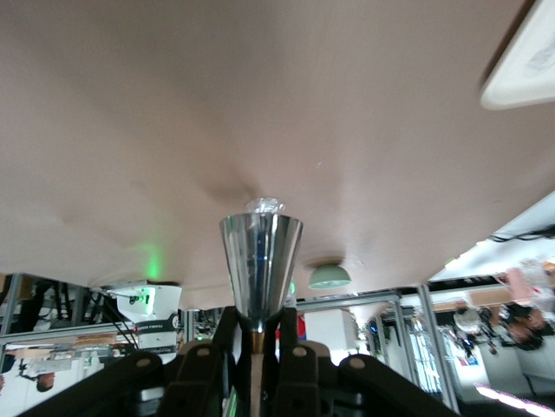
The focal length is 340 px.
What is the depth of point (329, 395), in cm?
10.8
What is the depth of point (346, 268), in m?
1.124
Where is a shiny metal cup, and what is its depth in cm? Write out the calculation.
Position in the image: (261, 241)
Edges: (258, 213), (278, 312)
Span in pixels = sqrt((278 - 258)**2 + (312 - 213)**2) = 101 px
Real span ~ 4.5 cm
Distance from the camera = focal length * real span / span in pixels = 340 * 4.5 / 101 = 15.1 cm
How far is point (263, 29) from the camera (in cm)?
25.4
